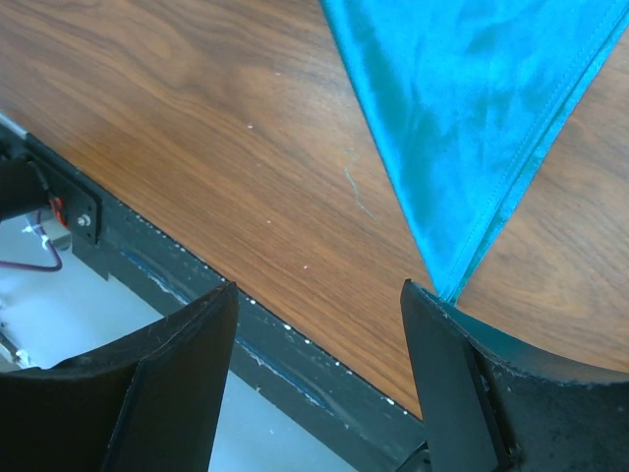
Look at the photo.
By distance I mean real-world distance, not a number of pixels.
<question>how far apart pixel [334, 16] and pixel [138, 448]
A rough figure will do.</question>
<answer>I'd say 242 mm.</answer>
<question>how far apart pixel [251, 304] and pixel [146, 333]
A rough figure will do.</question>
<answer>I'd say 290 mm.</answer>
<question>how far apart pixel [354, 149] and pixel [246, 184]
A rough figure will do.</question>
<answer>I'd say 104 mm.</answer>
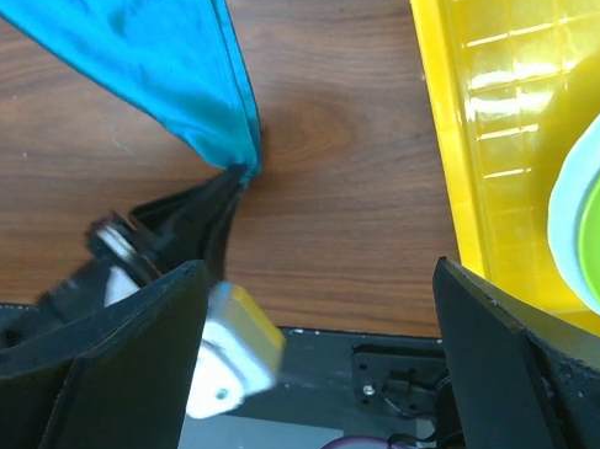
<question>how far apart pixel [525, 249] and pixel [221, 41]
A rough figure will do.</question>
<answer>I'd say 244 mm.</answer>
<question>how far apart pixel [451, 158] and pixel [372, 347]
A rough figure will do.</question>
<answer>I'd say 204 mm.</answer>
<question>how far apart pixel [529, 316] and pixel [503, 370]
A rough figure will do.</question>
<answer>I'd say 12 mm.</answer>
